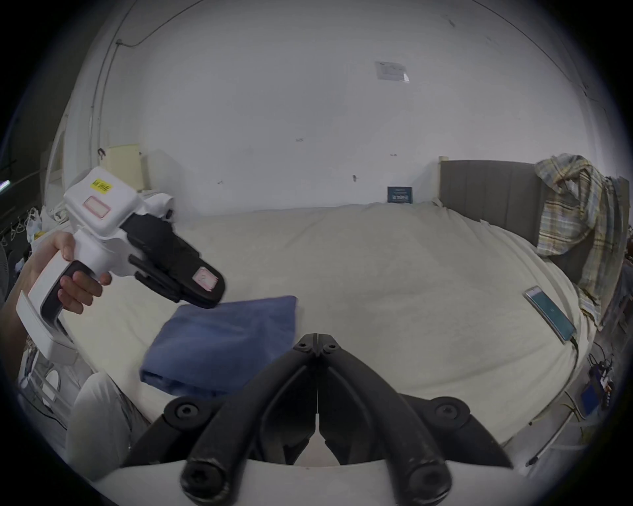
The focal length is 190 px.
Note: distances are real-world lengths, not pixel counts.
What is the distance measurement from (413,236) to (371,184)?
705 mm

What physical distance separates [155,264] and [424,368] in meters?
0.317

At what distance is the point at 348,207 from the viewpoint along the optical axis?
1.064m

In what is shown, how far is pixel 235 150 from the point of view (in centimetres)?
112.9

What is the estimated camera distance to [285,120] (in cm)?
102.3

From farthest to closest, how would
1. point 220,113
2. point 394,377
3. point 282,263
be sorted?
point 220,113
point 282,263
point 394,377

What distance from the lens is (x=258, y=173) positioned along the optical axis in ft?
3.897

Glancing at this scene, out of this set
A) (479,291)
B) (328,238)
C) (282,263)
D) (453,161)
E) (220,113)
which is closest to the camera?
(479,291)

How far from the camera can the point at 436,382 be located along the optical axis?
15.9cm

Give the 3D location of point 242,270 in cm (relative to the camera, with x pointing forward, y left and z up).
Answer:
(45.4, 18.8, -4.4)

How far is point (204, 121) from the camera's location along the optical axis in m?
1.035

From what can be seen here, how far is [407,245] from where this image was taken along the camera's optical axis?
0.500m

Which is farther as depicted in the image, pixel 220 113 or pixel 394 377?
pixel 220 113

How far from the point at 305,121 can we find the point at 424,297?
47.38 inches

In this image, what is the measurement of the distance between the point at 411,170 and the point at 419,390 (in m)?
1.267

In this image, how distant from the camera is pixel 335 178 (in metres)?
1.156

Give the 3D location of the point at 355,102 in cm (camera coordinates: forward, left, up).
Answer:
(93.0, -25.0, 96.1)

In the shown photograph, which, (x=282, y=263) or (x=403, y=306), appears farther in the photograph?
(x=282, y=263)

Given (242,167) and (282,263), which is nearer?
(282,263)

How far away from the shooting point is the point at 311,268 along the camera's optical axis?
44.3 centimetres

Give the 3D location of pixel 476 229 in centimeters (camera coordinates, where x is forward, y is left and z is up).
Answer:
(54.4, -61.3, 9.3)

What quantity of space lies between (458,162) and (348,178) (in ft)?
2.253

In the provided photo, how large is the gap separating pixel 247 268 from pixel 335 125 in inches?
41.71
